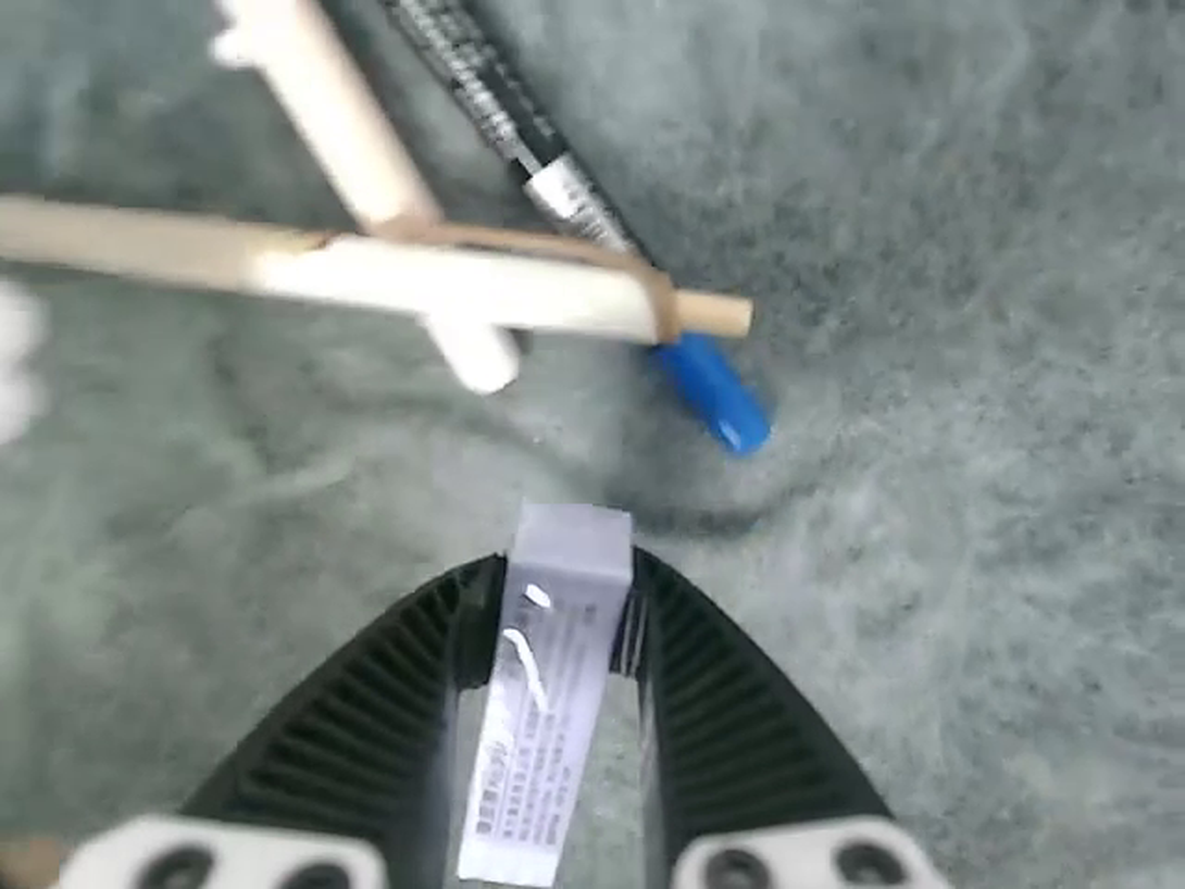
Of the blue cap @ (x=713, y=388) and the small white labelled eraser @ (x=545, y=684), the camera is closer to the small white labelled eraser.
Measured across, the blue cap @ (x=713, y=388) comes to 1.1 cm.
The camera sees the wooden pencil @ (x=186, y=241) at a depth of 14.0 cm.
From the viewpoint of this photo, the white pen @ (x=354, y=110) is 13.4 cm away.
